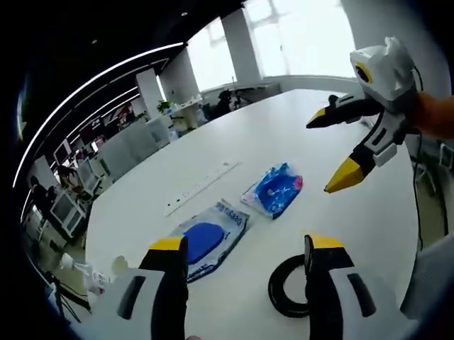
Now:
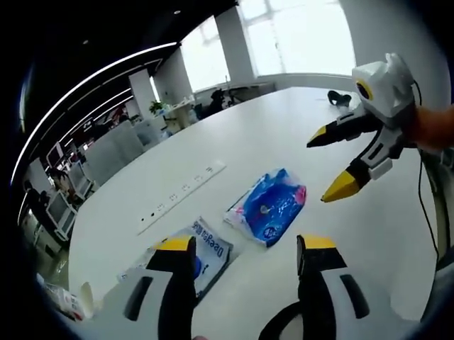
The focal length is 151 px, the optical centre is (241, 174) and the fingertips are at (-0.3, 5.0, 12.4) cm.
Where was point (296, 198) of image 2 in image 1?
[294, 185]
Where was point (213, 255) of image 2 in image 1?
[234, 224]
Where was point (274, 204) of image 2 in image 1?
[278, 188]
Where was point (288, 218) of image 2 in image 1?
[288, 198]
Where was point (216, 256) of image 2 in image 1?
[235, 225]
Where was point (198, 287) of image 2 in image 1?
[222, 249]
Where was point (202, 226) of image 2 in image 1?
[224, 204]
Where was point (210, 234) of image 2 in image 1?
[231, 210]
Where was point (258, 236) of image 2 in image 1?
[267, 210]
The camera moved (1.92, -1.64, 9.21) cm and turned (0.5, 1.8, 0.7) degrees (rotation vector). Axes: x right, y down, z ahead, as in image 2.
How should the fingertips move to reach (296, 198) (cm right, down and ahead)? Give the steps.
Match in image 1: (294, 185)
Lens distortion: too large to triangulate
Depth ≈ 25.5 cm
Right of the camera ≈ 9.8 cm
Down from the camera ≈ 4.3 cm
Offset = (right, down, depth) − fingertips = (9.8, 4.3, 25.5) − (-0.3, 5.0, 12.4) = (10.1, -0.7, 13.1) cm
Would closing now pinch that exact spot? no
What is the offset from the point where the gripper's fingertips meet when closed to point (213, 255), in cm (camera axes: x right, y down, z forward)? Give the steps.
Match in image 1: (234, 224)
Lens distortion: too large to triangulate
Depth ≈ 20.1 cm
Right of the camera ≈ -4.2 cm
Down from the camera ≈ 12.2 cm
Offset = (right, down, depth) − fingertips = (-4.2, 12.2, 20.1) − (-0.3, 5.0, 12.4) = (-3.9, 7.2, 7.7) cm
Would closing now pinch that exact spot? no
